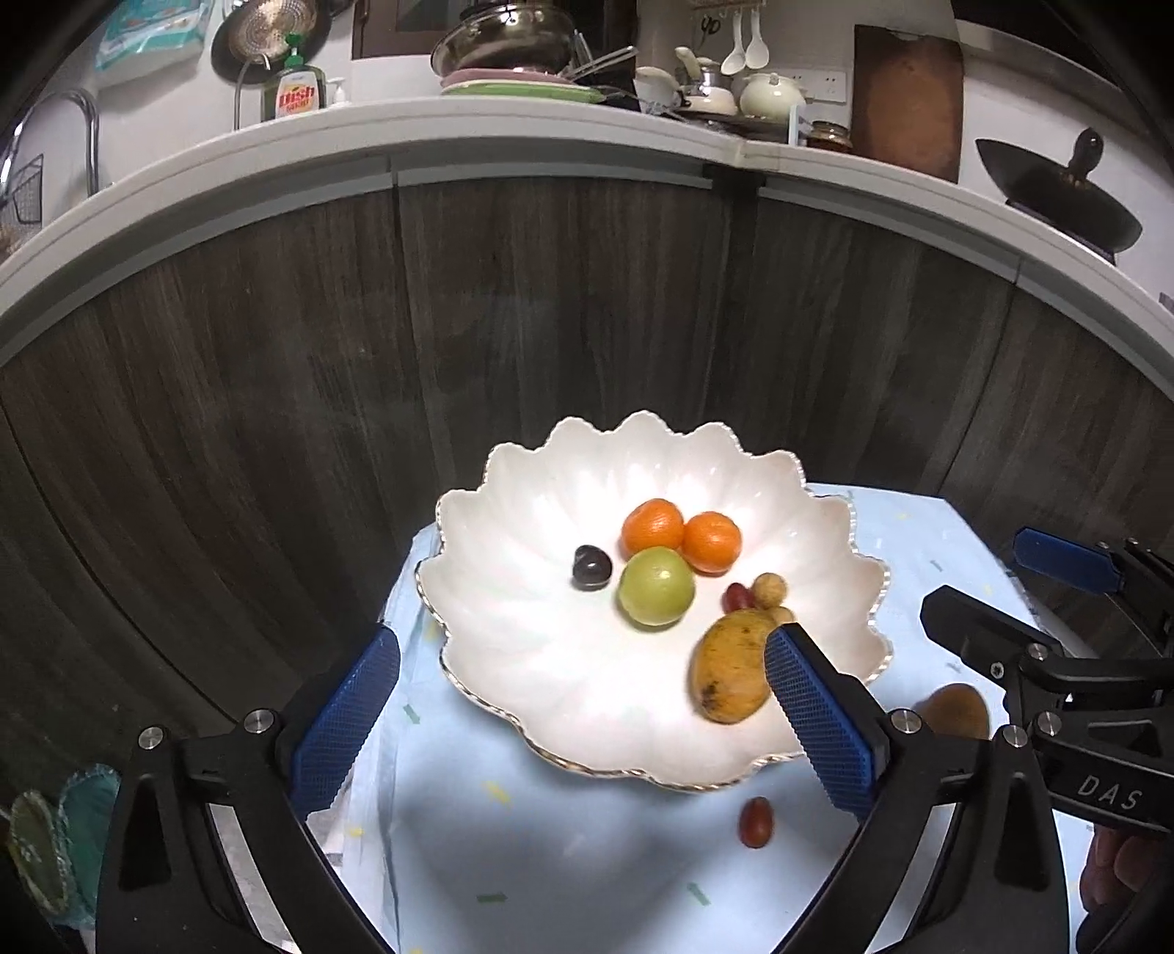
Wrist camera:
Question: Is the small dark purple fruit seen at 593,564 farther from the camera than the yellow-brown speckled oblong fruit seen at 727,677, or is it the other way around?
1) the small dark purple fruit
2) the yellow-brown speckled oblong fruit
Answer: 1) the small dark purple fruit

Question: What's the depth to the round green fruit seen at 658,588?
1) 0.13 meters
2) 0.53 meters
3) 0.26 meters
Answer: 3) 0.26 meters

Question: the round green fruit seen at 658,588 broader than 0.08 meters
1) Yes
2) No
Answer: 2) No

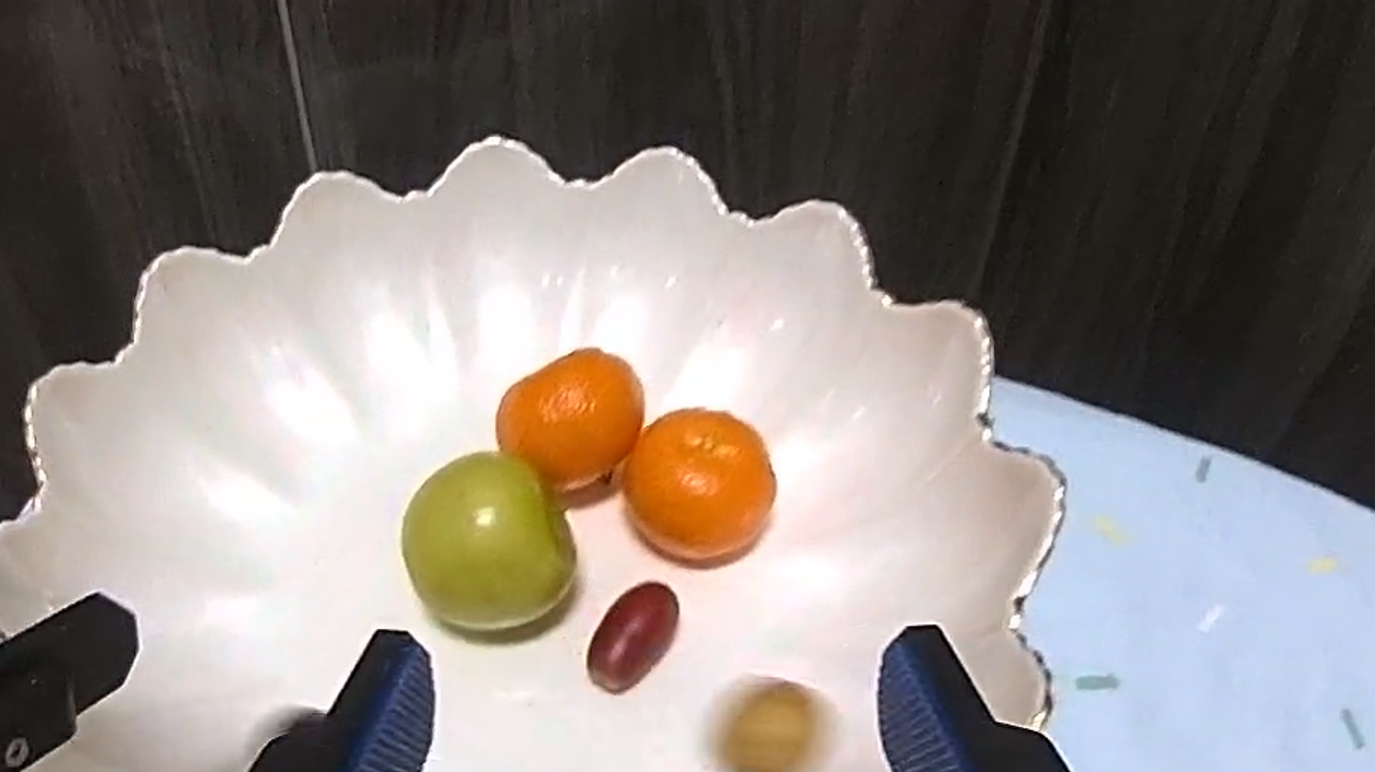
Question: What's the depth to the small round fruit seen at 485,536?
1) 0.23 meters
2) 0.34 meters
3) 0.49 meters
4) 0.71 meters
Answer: 1) 0.23 meters

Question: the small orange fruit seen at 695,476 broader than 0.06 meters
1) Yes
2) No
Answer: 2) No

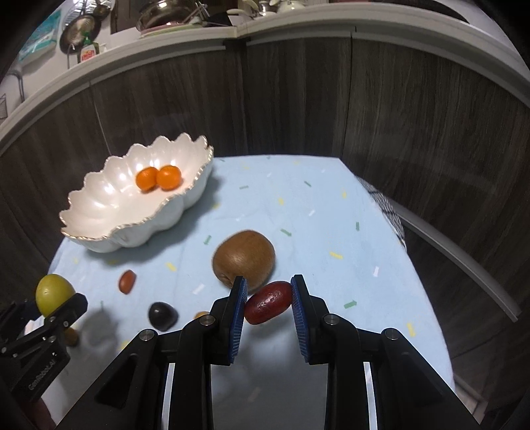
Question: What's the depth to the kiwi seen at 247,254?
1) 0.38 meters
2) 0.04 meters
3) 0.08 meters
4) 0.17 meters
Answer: 4) 0.17 meters

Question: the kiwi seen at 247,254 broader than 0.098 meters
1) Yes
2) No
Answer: 2) No

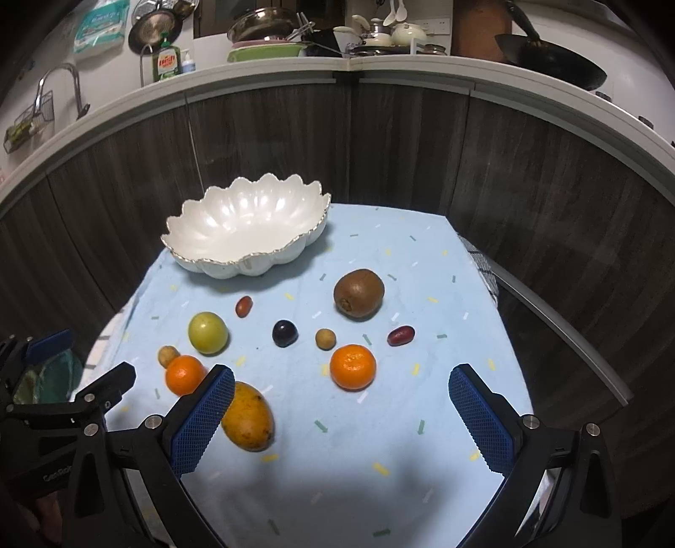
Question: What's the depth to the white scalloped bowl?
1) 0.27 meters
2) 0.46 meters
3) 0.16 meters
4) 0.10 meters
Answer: 2) 0.46 meters

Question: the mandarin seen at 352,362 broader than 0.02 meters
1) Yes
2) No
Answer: 1) Yes

